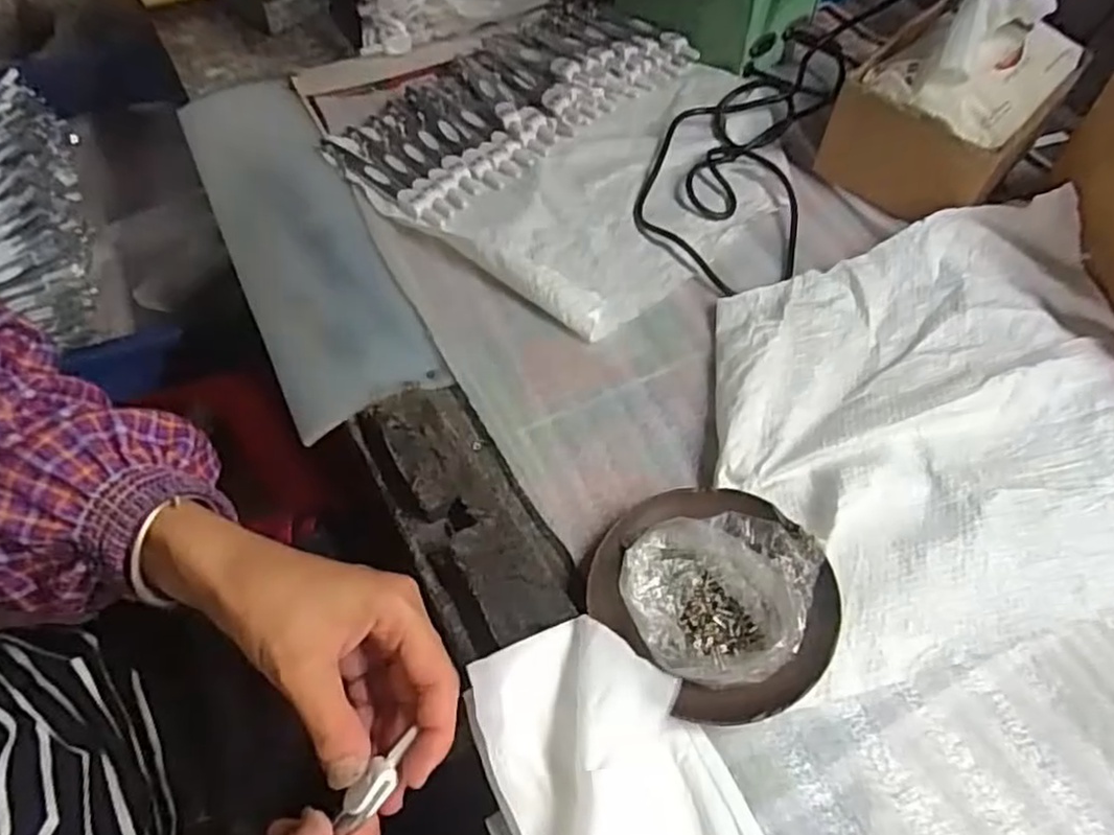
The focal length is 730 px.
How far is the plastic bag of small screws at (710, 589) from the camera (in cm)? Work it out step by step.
Endpoints: (620, 565), (823, 564)
Physical size ≈ 9.5 cm
Size in the image = √((823 − 620)² + (565 − 564)²) = 203 px
Depth = focal length × physical size / size in the image = 730 × 9.5 / 203 = 34.2 cm
